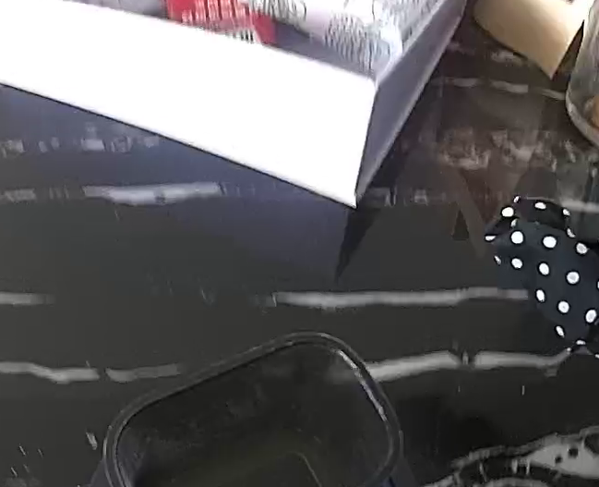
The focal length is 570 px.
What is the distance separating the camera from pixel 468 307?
214mm

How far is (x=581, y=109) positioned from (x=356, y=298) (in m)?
0.20

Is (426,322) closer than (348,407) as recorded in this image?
No

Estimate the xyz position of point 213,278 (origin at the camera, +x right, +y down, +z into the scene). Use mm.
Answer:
(-32, 13, 212)

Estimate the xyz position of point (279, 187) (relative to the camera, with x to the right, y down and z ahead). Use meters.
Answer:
(-0.009, -0.025, 0.246)

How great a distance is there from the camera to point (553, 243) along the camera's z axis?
14.1 centimetres

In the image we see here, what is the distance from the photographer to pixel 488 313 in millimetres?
213

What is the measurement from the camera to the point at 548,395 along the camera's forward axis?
0.19 metres

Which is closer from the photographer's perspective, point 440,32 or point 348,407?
point 348,407

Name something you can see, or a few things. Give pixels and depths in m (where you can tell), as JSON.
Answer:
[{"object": "small dark see-through square container", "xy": [253, 457]}, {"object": "black marble table", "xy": [78, 263], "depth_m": 0.210}, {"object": "polka-dot fabric", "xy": [568, 272], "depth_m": 0.139}, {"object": "open white box", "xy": [170, 97], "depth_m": 0.248}]

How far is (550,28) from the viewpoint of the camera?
32.6 cm

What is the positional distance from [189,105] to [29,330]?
0.12 m

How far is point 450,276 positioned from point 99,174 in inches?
6.24

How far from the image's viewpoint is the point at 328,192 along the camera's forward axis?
246 millimetres

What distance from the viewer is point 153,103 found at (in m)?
0.26

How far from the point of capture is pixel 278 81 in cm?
21.9

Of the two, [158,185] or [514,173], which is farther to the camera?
[514,173]

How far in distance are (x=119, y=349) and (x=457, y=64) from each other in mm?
265
